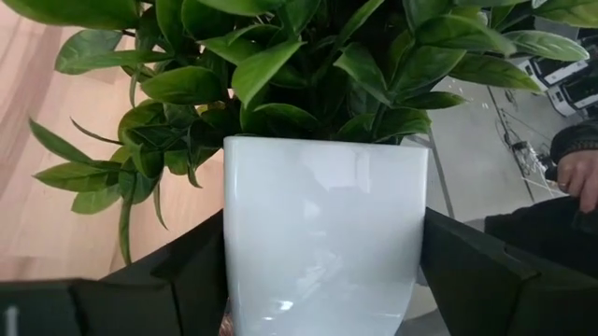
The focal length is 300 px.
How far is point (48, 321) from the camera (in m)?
0.04
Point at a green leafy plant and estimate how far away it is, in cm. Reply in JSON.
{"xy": [297, 78], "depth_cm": 9.6}
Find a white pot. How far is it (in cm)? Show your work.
Pixel: (324, 206)
Edges: (225, 236), (421, 236)
Size in pixels = 421 - 225 = 196 px
Actual size ~ 5.6 cm
Distance from the camera = focal length * actual size / size in pixels = 300 * 5.6 / 196 = 8.6 cm
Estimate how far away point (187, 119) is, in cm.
9.8
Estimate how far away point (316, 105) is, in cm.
10.0
